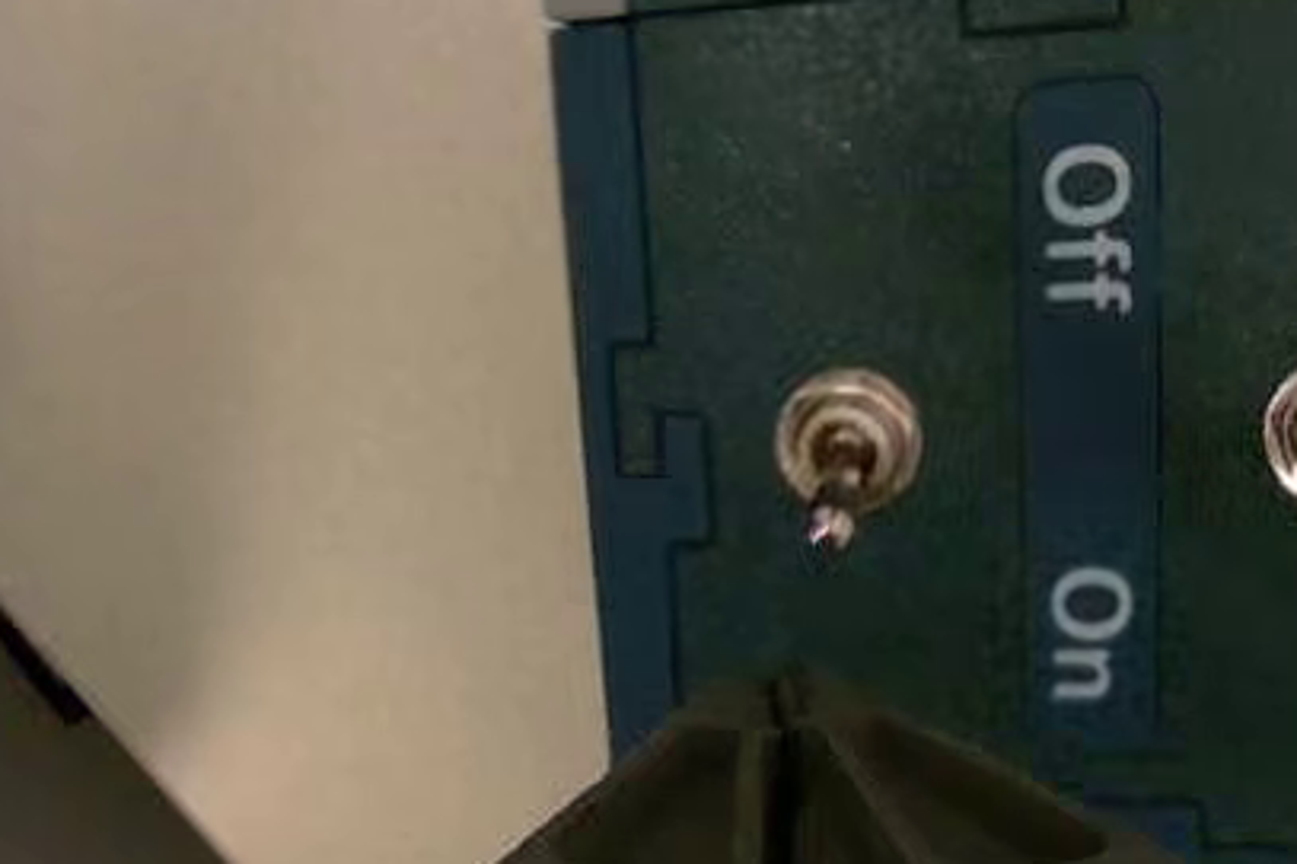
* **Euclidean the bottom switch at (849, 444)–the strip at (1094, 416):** 29mm
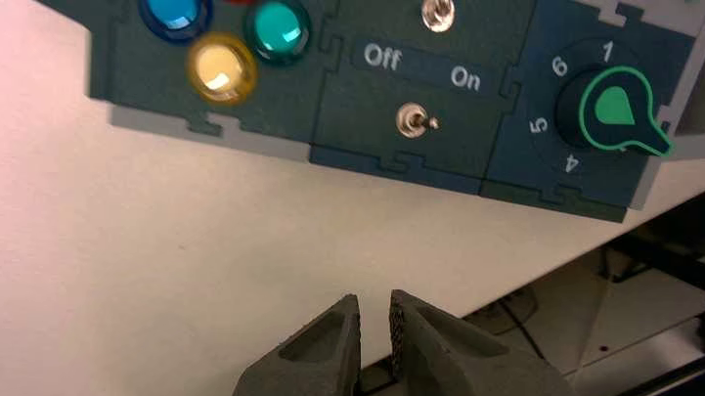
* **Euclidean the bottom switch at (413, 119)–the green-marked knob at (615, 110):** 108mm
